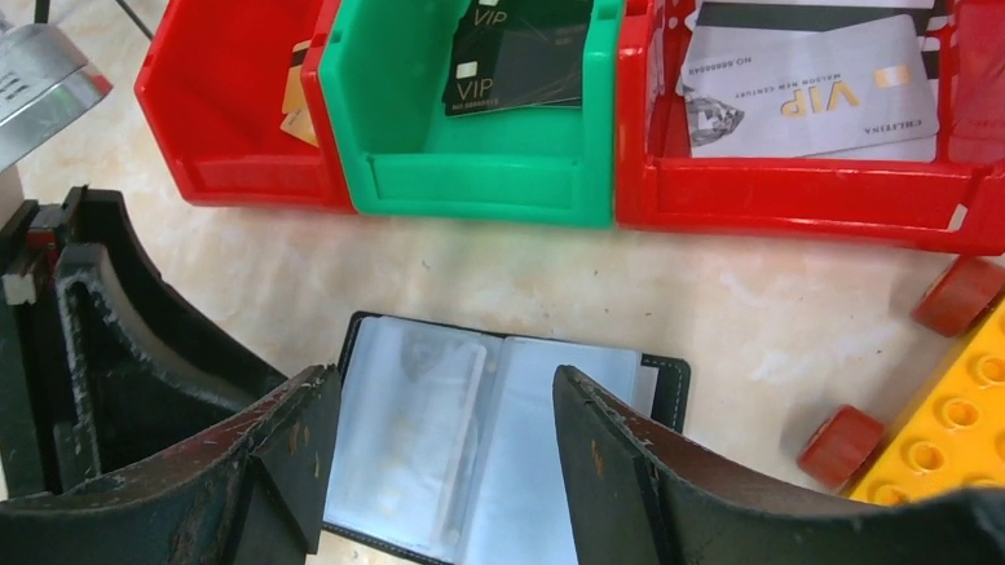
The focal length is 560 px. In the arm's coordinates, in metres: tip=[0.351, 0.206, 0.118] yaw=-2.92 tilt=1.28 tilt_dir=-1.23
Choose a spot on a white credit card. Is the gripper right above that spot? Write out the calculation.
White credit card: at (812, 96)
Spot straight below the gripper: (527, 427)
Offset right in the picture ~ 0.128 m
Offset up in the picture ~ 0.125 m
Picture right, in the arm's axes = (cos(yaw), sin(yaw)) = (cos(-2.92), sin(-2.92)) = (-0.976, -0.220)
Picture up, in the arm's axes = (-sin(yaw), cos(yaw)) = (0.220, -0.976)
Move = offset right * picture right + offset up * picture up = 0.128 * (-0.976, -0.220) + 0.125 * (0.220, -0.976) = (-0.097, -0.150) m
Goal = tip + move = (0.351, 0.206) + (-0.097, -0.150) = (0.254, 0.056) m
Distance to move = sqrt((-0.097)**2 + (-0.150)**2) = 0.179 m
Lined up (within 0.02 m)? 0.179 >= 0.02, so no
